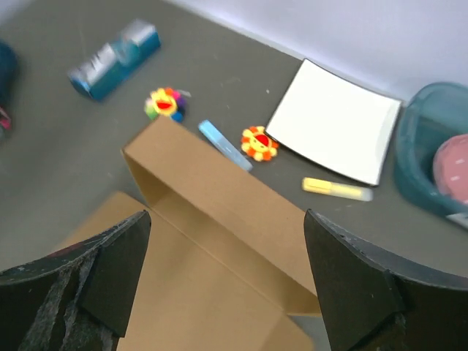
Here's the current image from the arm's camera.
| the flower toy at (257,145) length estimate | 6.9 cm |
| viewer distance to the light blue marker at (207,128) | 50.2 cm |
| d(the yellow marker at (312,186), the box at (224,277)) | 20.4 cm |
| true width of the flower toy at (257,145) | 4.9 cm |
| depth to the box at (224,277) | 41.8 cm |
